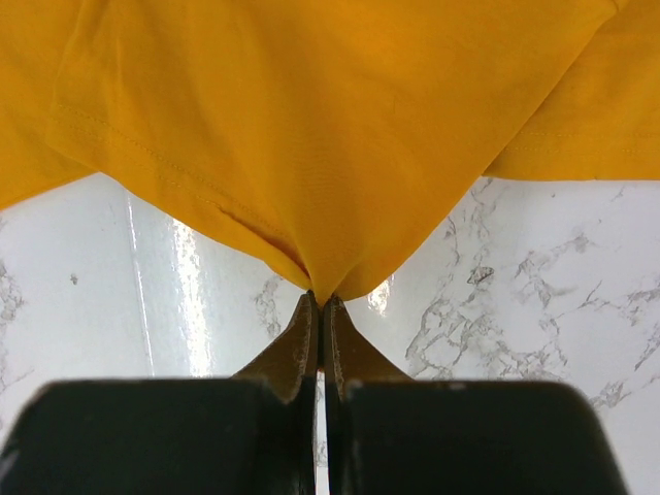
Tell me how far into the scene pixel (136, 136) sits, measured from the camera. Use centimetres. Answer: 16.0 centimeters
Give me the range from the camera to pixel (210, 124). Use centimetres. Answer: 15.8 centimeters
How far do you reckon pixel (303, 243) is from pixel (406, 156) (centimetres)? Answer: 5.6 centimeters
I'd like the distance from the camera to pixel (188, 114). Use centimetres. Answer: 15.9 centimeters
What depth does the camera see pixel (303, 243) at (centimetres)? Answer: 15.9 centimeters
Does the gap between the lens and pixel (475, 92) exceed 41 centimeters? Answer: no
